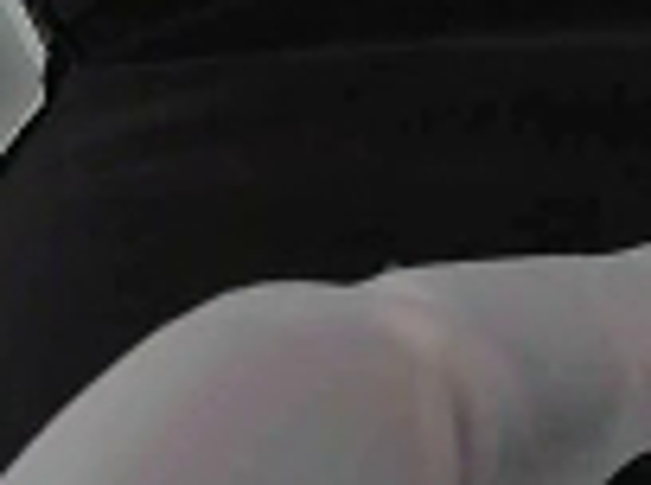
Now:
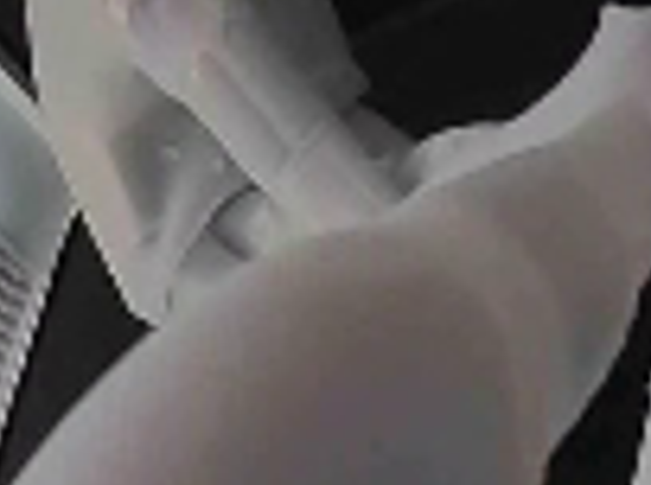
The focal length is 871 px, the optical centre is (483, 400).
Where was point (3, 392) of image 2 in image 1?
out of view
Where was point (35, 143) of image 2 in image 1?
[7, 34]
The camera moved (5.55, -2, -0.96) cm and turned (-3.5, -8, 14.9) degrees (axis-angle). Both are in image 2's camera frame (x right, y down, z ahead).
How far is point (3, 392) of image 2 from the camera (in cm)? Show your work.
In image 1: out of view, so can't triangulate
Depth ≈ 136.3 cm
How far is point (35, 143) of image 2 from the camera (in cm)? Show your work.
In image 1: (7, 34)
Lens distortion: too large to triangulate
Depth ≈ 145.6 cm
